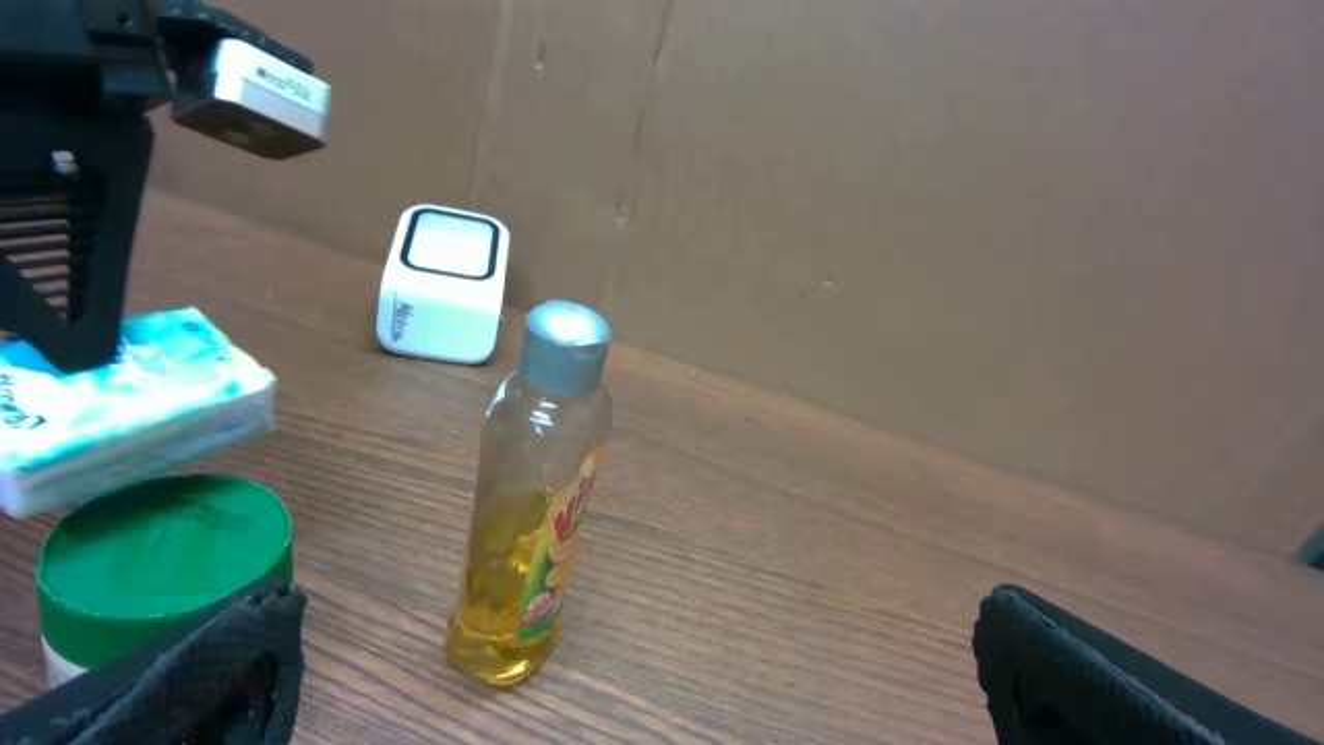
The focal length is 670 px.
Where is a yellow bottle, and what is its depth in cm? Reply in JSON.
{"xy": [549, 412], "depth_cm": 24.0}
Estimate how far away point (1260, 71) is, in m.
0.472
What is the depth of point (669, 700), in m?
0.302
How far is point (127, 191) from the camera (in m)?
0.205
